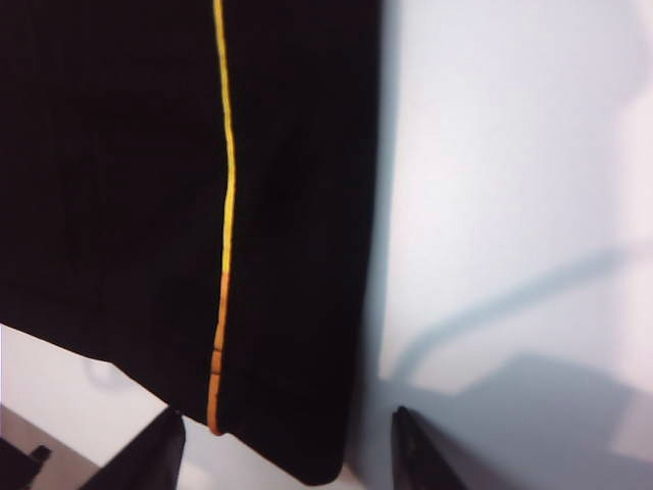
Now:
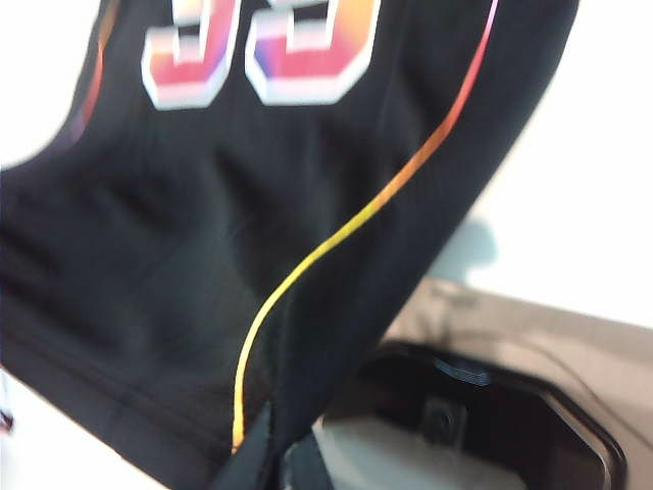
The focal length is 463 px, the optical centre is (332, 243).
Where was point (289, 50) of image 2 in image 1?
out of view
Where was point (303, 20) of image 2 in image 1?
out of view
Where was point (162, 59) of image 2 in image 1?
out of view
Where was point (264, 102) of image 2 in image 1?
out of view
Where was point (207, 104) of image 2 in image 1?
out of view
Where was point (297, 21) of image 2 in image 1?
out of view
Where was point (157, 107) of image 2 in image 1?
out of view
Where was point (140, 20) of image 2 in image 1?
out of view
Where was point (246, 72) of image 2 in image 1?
out of view
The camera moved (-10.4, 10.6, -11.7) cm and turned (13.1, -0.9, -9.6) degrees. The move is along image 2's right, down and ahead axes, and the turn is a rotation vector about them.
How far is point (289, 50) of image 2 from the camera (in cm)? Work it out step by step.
In image 1: out of view, so can't triangulate
Depth ≈ 31.1 cm
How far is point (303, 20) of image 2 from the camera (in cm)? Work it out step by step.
In image 1: out of view, so can't triangulate
Depth ≈ 30.4 cm
